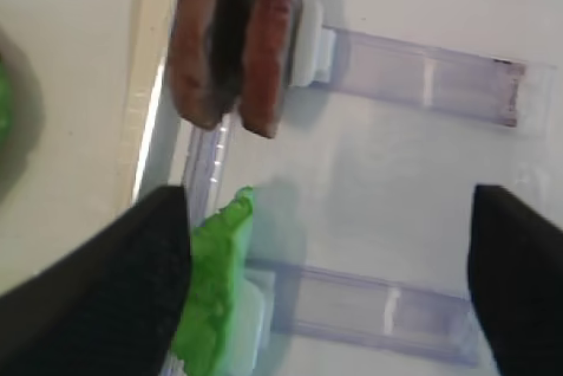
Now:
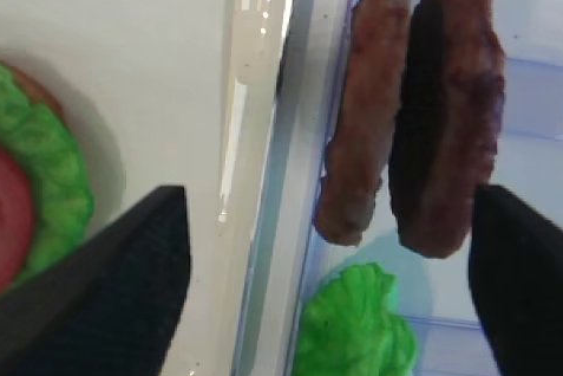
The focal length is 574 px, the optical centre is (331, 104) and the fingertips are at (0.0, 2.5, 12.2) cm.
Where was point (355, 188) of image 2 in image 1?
[188, 40]
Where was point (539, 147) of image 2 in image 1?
[373, 104]
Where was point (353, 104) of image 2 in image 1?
out of view
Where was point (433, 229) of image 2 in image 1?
[251, 86]
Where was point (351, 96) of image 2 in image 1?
out of view
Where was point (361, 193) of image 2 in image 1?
[193, 43]
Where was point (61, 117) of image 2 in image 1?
out of view
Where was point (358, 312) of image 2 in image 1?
[228, 246]
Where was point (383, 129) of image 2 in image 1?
out of view
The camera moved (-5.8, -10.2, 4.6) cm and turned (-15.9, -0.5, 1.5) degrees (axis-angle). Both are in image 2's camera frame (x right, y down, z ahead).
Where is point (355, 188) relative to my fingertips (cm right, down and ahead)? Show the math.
Same point in image 1: (188, 40)
Lens distortion: small
Corrected for the turn = (188, 40) rotated by (15.9, 0.5, -1.5) degrees = (179, -126)
Parallax in y = -126 - 188 = -314 px
Pixels from centre = -126 - 104 = -230 px
Depth = (focal length * move down - pixels from centre * move ahead) / parallax = (574 * (-10.2) - (-230) * 4.6) / (-314) = (-5854.8 - (-1058)) / (-314) = -4796.8 / (-314) = 15.3 cm
Right of the camera = (x - centre x) * depth / focal length = (355 - 331) * 15.3 / 574 = 0.6 cm
Down from the camera = (y - centre y) * depth / focal length = (188 - 104) * 15.3 / 574 = 2.2 cm
Offset = (right, down, depth) - fingertips = (0.6, 2.2, 15.3) - (0.0, 2.5, 12.2) = (0.6, -0.3, 3.1) cm
Between the fingers? no
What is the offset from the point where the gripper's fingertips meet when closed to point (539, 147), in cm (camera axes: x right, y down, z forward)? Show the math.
Same point in image 1: (373, 104)
Lens distortion: small
Corrected for the turn = (373, 104) rotated by (15.9, 0.5, -1.5) degrees = (378, -61)
Parallax in y = -61 - 147 = -208 px
Pixels from centre = -61 - 104 = -165 px
Depth = (focal length * move down - pixels from centre * move ahead) / parallax = (574 * (-10.2) - (-165) * 4.6) / (-208) = (-5854.8 - (-759)) / (-208) = -5095.8 / (-208) = 24.5 cm
Right of the camera = (x - centre x) * depth / focal length = (539 - 331) * 24.5 / 574 = 8.9 cm
Down from the camera = (y - centre y) * depth / focal length = (147 - 104) * 24.5 / 574 = 1.8 cm
Offset = (right, down, depth) - fingertips = (8.9, 1.8, 24.5) - (0.0, 2.5, 12.2) = (8.9, -0.7, 12.3) cm
Between the fingers? no
